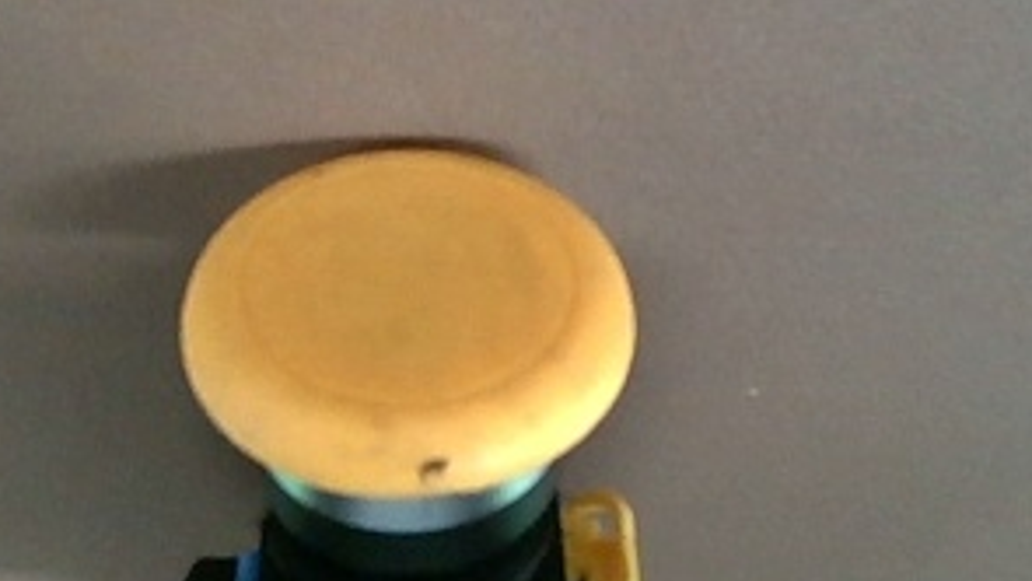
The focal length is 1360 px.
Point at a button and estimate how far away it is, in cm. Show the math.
Location: (404, 320)
Endpoints: (180, 323), (634, 323)
Size in the image = 634 - 180 = 454 px
True size ≈ 3.8 cm
Distance from the camera = focal length · true size / size in the image = 1360 · 3.8 / 454 = 11.4 cm
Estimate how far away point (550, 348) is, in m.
0.111
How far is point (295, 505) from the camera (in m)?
0.124
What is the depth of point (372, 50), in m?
0.121
